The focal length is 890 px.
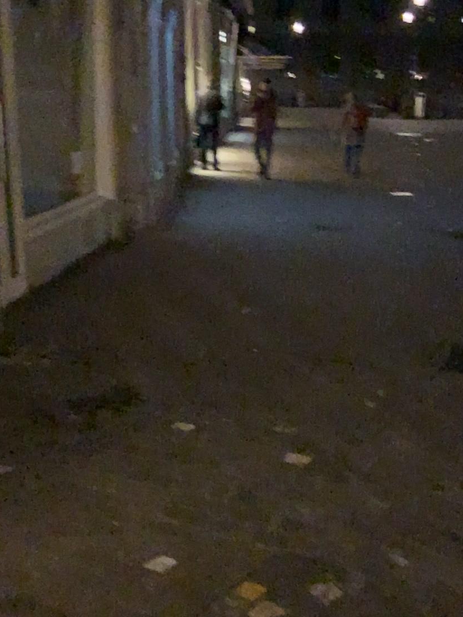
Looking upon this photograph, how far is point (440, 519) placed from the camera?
9.80 ft

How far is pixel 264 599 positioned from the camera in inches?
96.1

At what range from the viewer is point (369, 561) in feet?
8.78

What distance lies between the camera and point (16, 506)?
3.05 meters

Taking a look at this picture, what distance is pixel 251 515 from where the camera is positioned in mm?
3020

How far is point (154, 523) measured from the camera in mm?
2942

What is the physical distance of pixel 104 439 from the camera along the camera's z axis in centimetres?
374

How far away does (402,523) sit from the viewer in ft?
9.70

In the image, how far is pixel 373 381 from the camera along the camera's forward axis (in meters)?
4.74
